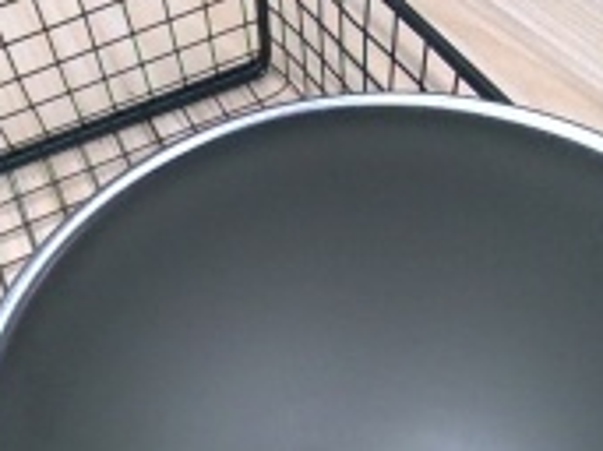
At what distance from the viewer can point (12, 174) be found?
0.843 feet

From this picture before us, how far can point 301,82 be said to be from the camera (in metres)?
0.282

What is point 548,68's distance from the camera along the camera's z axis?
0.931 ft

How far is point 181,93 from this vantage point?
0.911ft

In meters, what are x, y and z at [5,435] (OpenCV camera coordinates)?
(-0.024, 0.017, 0.060)

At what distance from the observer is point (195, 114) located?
10.76 inches

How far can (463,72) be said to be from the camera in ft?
0.562

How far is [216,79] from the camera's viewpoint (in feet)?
0.922

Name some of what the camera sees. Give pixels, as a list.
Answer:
- cup (428,375)

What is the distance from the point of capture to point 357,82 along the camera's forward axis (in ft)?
0.925
